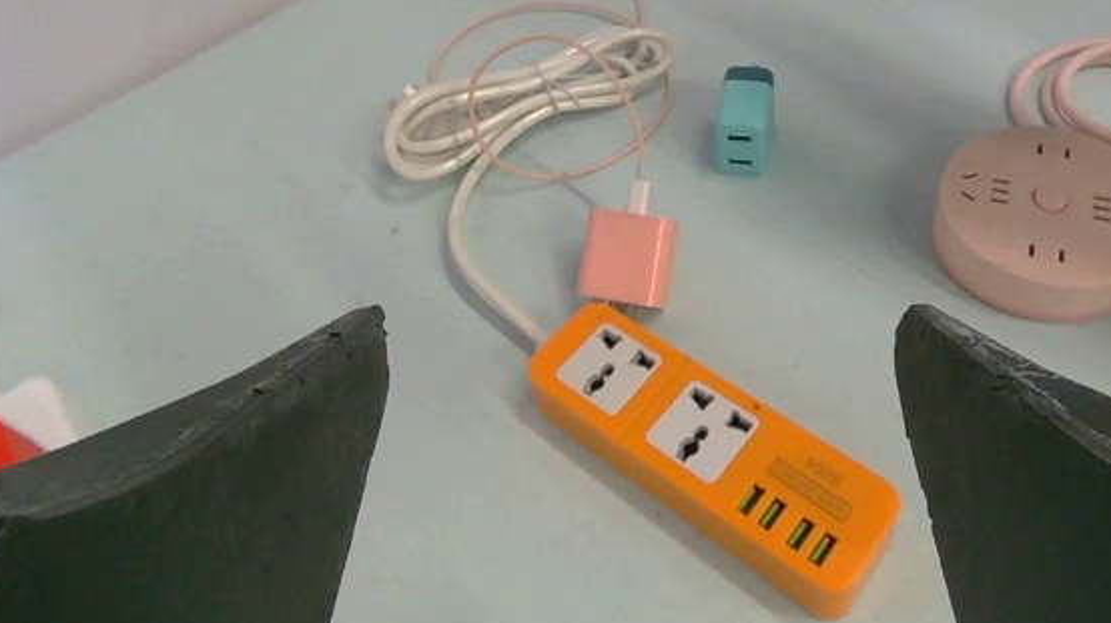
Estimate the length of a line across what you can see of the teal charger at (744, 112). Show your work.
True span ≈ 5.9 cm
Endpoints: (744, 67), (744, 177)
Span in the image = 177 - 67 = 110 px
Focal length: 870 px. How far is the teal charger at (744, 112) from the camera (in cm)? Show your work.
Depth = focal length * true span / span in the image = 870 * 5.9 / 110 = 46.7 cm
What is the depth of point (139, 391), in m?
0.42
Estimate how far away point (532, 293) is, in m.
0.43
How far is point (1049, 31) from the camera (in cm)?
52.6
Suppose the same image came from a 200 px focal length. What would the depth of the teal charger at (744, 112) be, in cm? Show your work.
Depth = focal length * true span / span in the image = 200 * 5.9 / 110 = 10.7 cm
